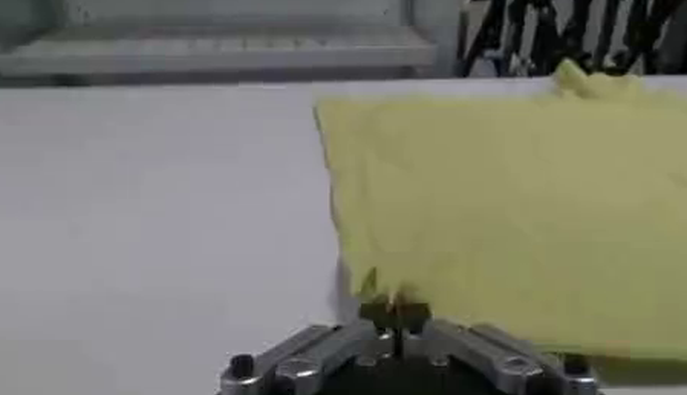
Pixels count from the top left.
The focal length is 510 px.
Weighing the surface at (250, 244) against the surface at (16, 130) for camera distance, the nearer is the surface at (250, 244).
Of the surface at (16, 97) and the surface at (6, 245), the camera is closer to the surface at (6, 245).
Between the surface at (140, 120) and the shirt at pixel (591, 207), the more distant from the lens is the surface at (140, 120).
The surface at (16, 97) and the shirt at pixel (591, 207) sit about 24.0 inches from each other.
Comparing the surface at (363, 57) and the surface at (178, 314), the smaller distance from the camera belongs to the surface at (178, 314).
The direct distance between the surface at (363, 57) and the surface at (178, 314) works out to 34.0 inches.
